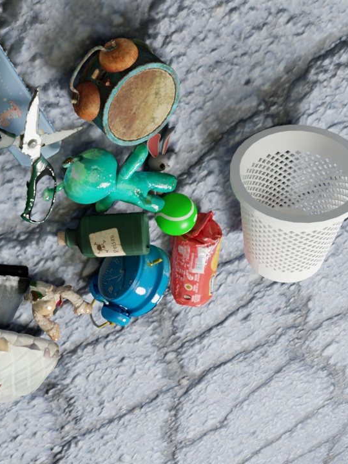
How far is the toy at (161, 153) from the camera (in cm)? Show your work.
Edge pixels: (165, 129), (165, 173)
Physical size ≈ 6.3 cm
Size in the image = 173 − 129 = 44 px
Focal length ≈ 590 px
Distance = focal length × physical size / size in the image = 590 × 6.3 / 44 = 84.5 cm
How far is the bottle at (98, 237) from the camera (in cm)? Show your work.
Edge pixels: (57, 238), (149, 233)
Physical size ≈ 13.3 cm
Size in the image = √((149 − 57)² + (238 − 233)²) = 92 px
Distance = focal length × physical size / size in the image = 590 × 13.3 / 92 = 85.3 cm
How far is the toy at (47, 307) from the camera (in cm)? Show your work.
Edge pixels: (25, 295), (59, 338)
Physical size ≈ 8.3 cm
Size in the image = √((59 − 25)² + (338 − 295)²) = 55 px
Distance = focal length × physical size / size in the image = 590 × 8.3 / 55 = 89.0 cm
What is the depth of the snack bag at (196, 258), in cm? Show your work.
Edge pixels: (199, 212), (196, 306)
Physical size ≈ 15.7 cm
Size in the image = √((199 − 196)² + (306 − 212)²) = 94 px
Distance = focal length × physical size / size in the image = 590 × 15.7 / 94 = 98.5 cm
